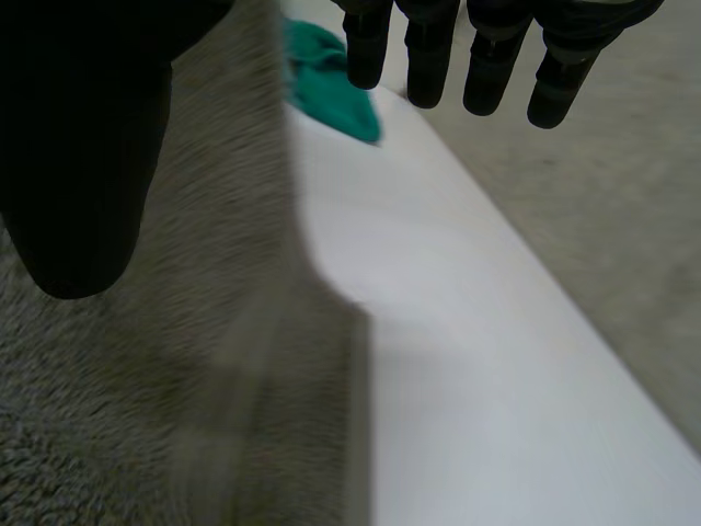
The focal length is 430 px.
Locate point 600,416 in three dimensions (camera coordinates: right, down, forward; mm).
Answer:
(228, 142, 385)

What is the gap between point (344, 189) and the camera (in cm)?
41.5

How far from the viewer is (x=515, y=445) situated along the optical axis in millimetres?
287

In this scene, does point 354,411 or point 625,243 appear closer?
point 354,411

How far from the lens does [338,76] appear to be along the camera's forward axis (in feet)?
1.762

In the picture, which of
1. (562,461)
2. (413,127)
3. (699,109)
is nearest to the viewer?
(562,461)

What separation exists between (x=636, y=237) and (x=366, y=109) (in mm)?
368

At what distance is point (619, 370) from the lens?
0.495 m

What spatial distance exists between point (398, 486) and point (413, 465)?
0.018 meters

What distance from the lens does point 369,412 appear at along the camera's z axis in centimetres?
23.8

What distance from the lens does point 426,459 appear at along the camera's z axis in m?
0.236

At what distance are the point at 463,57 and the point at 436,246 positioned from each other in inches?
19.79

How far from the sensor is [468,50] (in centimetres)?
77.4

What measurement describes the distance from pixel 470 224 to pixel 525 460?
32.7cm

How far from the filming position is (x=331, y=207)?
376 mm

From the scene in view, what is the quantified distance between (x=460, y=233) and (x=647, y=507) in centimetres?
30.0

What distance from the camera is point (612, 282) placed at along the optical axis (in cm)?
53.9

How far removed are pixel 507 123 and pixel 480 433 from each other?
55.9 centimetres

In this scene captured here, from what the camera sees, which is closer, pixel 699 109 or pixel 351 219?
pixel 351 219

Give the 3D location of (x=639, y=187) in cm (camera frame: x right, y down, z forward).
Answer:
(36.2, -8.8, 52.9)

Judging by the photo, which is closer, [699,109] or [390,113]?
[699,109]

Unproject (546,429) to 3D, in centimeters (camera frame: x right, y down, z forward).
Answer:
(14.9, 12.7, 32.1)

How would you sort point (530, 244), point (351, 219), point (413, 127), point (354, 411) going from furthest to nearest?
point (413, 127)
point (530, 244)
point (351, 219)
point (354, 411)
